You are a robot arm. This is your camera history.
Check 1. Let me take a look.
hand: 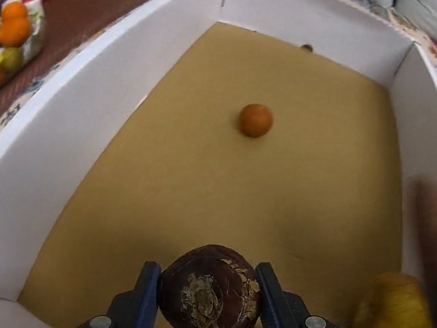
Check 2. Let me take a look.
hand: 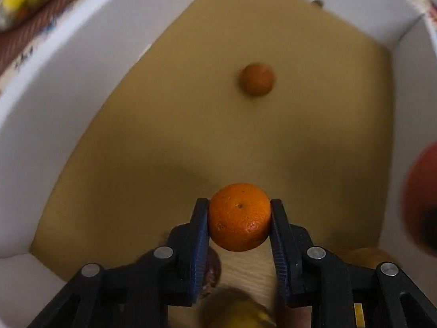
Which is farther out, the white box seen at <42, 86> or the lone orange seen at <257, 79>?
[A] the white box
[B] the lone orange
B

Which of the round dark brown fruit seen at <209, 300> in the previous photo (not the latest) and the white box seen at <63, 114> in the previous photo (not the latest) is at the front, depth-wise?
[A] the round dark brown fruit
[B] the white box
A

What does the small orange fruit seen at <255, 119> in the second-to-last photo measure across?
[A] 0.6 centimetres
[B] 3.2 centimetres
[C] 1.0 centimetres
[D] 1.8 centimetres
B

